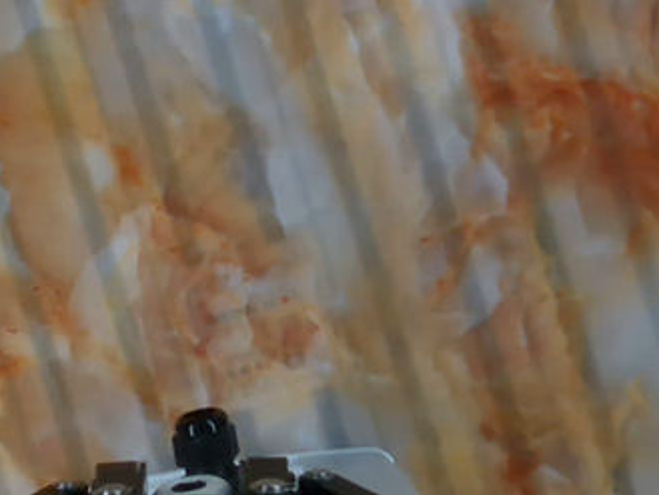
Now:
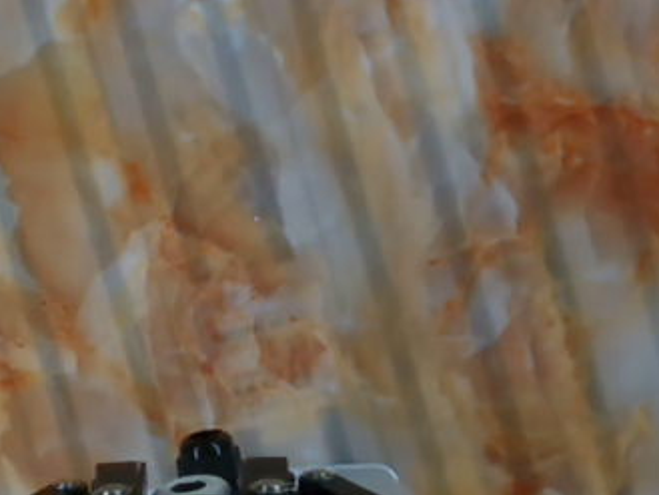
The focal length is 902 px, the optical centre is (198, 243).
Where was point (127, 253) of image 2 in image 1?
[119, 237]
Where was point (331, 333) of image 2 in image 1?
[324, 313]
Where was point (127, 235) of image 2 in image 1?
[118, 219]
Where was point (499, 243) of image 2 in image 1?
[490, 219]
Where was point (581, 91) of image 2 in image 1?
[568, 65]
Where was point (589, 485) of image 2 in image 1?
[587, 461]
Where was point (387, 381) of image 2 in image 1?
[381, 360]
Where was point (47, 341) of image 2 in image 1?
[40, 326]
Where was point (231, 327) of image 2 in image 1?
[223, 309]
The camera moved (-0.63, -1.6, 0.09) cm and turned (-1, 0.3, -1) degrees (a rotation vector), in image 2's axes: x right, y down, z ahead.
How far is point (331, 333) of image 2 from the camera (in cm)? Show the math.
Match in image 1: (324, 313)
Lens distortion: small
Corrected for the turn = (324, 313) rotated by (1, -0.3, 1) degrees = (318, 299)
Shift in y = 299 − 333 = -34 px
Pixels from centre = 299 − 243 = 56 px
Depth = (focal length × move down − pixels from centre × move ahead) / shift = (902 × (-1.6) − 56 × 0.09) / (-34) = (-1443.2 − 5.04) / (-34) = -1448.24 / (-34) = 42.6 cm
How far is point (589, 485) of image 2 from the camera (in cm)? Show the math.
Match in image 1: (587, 461)
Lens distortion: small
Corrected for the turn = (587, 461) rotated by (1, -0.3, 1) degrees = (576, 451)
Shift in y = 451 − 485 = -34 px
Pixels from centre = 451 − 243 = 208 px
Depth = (focal length × move down − pixels from centre × move ahead) / shift = (902 × (-1.6) − 208 × 0.09) / (-34) = (-1443.2 − 18.72) / (-34) = -1461.92 / (-34) = 43.0 cm
